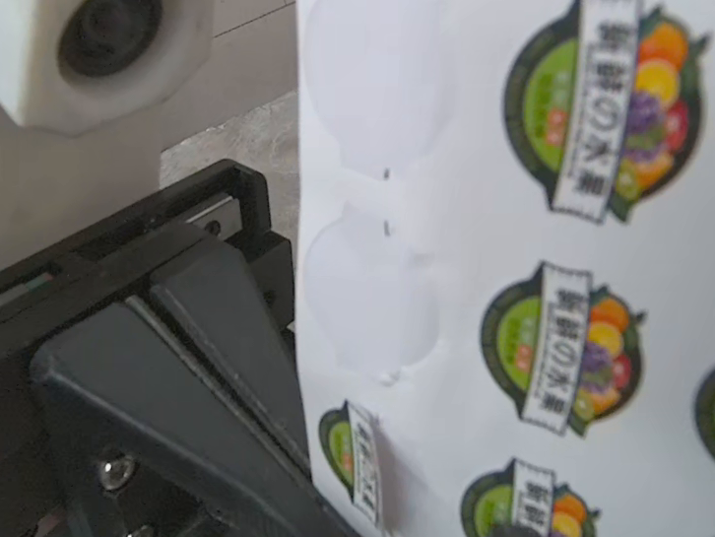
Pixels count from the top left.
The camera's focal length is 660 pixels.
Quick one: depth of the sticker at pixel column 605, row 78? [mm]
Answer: around 63 mm
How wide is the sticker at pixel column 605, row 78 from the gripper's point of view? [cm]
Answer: around 1.8 cm
